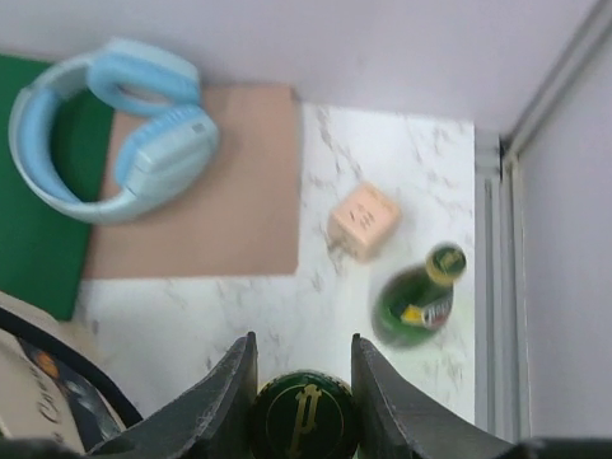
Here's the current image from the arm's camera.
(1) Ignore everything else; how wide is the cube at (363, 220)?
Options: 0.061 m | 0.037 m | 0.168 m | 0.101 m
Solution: 0.061 m
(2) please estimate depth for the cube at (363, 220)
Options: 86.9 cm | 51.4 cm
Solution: 51.4 cm
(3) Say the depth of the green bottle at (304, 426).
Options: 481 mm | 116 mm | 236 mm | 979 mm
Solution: 116 mm
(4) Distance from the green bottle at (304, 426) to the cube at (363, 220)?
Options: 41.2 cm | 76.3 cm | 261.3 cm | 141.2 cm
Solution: 41.2 cm
